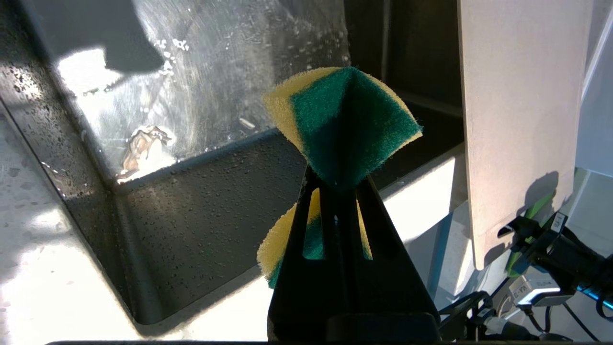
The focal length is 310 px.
Camera distance of the surface at (518, 191)? Round it.
45 cm.
Camera distance of the surface at (144, 223)? Round it.
31 cm.
Camera distance of the surface at (142, 331)? Round it.
21 cm.
Camera distance of the surface at (585, 253)? Round it.
43 cm.
